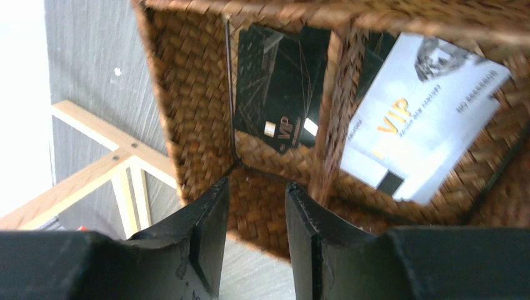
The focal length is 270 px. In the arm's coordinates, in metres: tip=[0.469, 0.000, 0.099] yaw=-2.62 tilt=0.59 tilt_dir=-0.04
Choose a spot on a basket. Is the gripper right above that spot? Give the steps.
Basket: at (187, 94)
Going straight down, the gripper lands at: (308, 128)
Error right in the image ≈ -0.065 m
Error up in the image ≈ 0.033 m
Image right, in the arm's axes = (cos(yaw), sin(yaw)) = (cos(-2.62), sin(-2.62)) = (-0.867, -0.498)
Image up, in the arm's axes = (-sin(yaw), cos(yaw)) = (0.498, -0.867)
Move = error right * image right + error up * image up = -0.065 * (-0.867, -0.498) + 0.033 * (0.498, -0.867) = (0.073, 0.004) m
Target = tip + move = (0.469, 0.000) + (0.073, 0.004) = (0.542, 0.004) m
Length of the move = sqrt(0.073^2 + 0.004^2) = 0.073 m
Lined up (within 0.02 m)? 0.073 >= 0.02, so no
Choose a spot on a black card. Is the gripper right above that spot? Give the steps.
Black card: at (274, 87)
Going straight down, the gripper lands at: (308, 128)
Error right in the image ≈ -0.028 m
Error up in the image ≈ 0.028 m
Image right, in the arm's axes = (cos(yaw), sin(yaw)) = (cos(-2.62), sin(-2.62)) = (-0.867, -0.498)
Image up, in the arm's axes = (-sin(yaw), cos(yaw)) = (0.498, -0.867)
Move = error right * image right + error up * image up = -0.028 * (-0.867, -0.498) + 0.028 * (0.498, -0.867) = (0.038, -0.010) m
Target = tip + move = (0.469, 0.000) + (0.038, -0.010) = (0.507, -0.010) m
Length of the move = sqrt(0.038^2 + (-0.010)^2) = 0.039 m
Lined up (within 0.02 m)? 0.039 >= 0.02, so no
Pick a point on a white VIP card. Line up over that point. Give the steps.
White VIP card: at (419, 112)
Going straight down, the gripper lands at: (308, 128)
Error right in the image ≈ 0.069 m
Error up in the image ≈ 0.028 m
Image right, in the arm's axes = (cos(yaw), sin(yaw)) = (cos(-2.62), sin(-2.62)) = (-0.867, -0.498)
Image up, in the arm's axes = (-sin(yaw), cos(yaw)) = (0.498, -0.867)
Move = error right * image right + error up * image up = 0.069 * (-0.867, -0.498) + 0.028 * (0.498, -0.867) = (-0.046, -0.059) m
Target = tip + move = (0.469, 0.000) + (-0.046, -0.059) = (0.423, -0.059) m
Length of the move = sqrt((-0.046)^2 + (-0.059)^2) = 0.075 m
Lined up before the move (within 0.02 m)? 0.075 >= 0.02, so no
